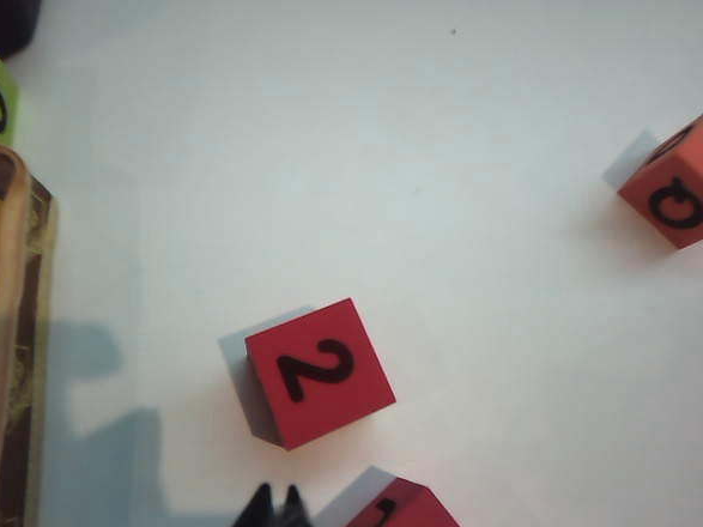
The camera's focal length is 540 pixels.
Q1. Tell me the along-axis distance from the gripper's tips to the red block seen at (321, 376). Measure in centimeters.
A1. The forward offset of the red block seen at (321, 376) from the gripper's fingertips along the gripper's pointing direction is 12.0 cm.

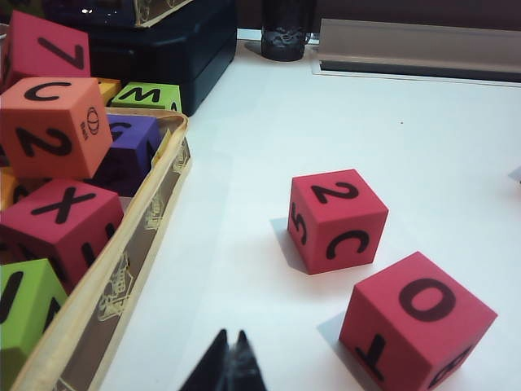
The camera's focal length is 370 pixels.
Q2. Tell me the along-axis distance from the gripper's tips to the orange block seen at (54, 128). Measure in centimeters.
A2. The forward offset of the orange block seen at (54, 128) from the gripper's fingertips along the gripper's pointing direction is 15.4 cm.

